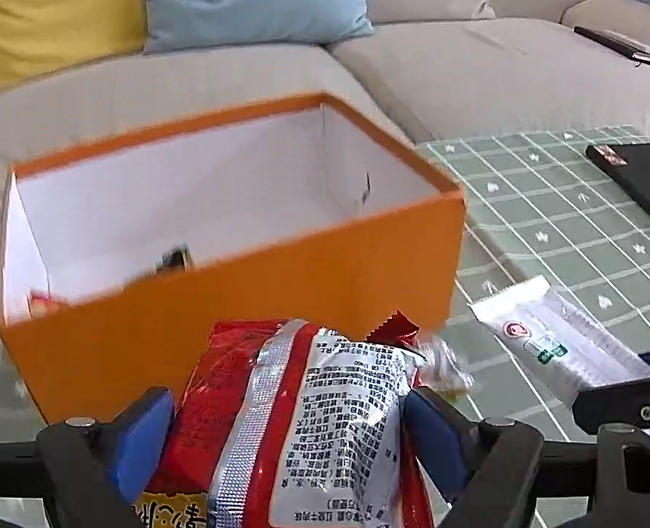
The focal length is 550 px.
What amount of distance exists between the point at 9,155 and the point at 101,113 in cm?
15.3

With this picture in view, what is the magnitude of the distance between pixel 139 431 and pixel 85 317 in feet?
0.57

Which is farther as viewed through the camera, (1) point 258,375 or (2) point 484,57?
(2) point 484,57

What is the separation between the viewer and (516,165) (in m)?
0.61

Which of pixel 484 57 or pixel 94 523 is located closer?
pixel 94 523

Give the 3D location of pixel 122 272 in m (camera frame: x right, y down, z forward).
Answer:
(-0.176, 0.007, 0.456)

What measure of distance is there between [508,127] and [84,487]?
0.73m

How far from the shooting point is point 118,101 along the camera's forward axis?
0.77 m

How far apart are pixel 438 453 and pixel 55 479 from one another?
7.8cm

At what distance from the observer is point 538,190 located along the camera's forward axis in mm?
562

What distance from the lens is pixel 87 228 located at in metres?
0.45

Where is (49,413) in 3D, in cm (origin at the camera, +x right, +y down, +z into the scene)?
(-16.0, 8.7, 28.3)

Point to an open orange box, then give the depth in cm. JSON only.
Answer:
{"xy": [234, 306], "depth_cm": 29.9}

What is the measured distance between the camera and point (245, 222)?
509 mm

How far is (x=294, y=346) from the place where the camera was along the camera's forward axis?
0.14 metres

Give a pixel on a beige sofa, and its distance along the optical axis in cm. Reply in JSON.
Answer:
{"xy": [440, 71], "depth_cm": 84.1}

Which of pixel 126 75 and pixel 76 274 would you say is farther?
pixel 126 75

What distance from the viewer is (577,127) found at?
0.73 m

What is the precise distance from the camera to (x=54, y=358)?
0.26 m
